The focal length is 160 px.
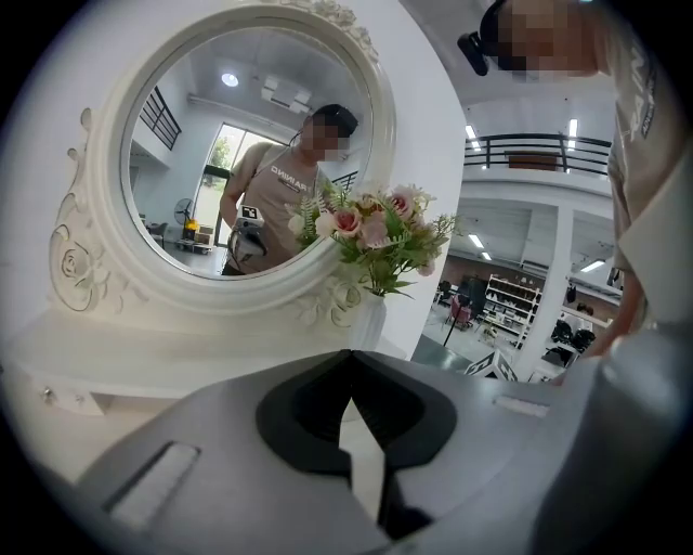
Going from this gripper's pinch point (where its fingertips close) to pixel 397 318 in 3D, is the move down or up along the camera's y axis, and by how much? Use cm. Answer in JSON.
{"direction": "down", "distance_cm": 10.9}

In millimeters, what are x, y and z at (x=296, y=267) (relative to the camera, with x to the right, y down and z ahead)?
(-91, -12, 271)

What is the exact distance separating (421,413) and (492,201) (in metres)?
3.412

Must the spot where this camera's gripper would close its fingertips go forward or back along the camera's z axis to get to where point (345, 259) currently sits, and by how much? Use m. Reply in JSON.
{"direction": "forward", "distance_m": 0.143}

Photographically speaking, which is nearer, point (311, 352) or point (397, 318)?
point (311, 352)

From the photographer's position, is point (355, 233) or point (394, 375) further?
point (355, 233)

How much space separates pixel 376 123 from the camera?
0.916 feet

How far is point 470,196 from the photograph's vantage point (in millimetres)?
2366

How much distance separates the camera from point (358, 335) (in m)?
0.289

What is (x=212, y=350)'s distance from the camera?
20.3 cm

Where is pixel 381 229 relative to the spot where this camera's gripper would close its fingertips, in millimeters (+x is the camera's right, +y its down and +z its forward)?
(32, -109, 88)

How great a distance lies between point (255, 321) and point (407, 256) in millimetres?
277

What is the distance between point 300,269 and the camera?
0.269 m

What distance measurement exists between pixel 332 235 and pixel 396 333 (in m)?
0.517

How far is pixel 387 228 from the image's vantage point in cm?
19.7

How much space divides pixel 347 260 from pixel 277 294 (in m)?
0.126

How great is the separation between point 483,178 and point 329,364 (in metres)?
3.431

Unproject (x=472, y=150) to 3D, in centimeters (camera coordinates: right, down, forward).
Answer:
(251.1, -254.0, 238.9)

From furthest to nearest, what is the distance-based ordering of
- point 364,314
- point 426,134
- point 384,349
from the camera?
point 426,134 > point 384,349 > point 364,314

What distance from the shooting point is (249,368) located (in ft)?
0.681

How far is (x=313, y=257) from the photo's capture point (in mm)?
281

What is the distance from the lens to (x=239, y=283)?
0.228 metres

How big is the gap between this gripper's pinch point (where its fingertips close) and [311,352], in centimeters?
23.7

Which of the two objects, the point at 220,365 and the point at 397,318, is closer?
the point at 220,365

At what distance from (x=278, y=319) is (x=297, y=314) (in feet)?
0.116

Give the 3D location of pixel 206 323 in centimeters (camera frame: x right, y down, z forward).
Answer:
(-23.0, 7.9, 20.7)

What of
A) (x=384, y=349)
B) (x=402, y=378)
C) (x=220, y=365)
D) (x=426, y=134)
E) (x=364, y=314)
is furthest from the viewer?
(x=426, y=134)
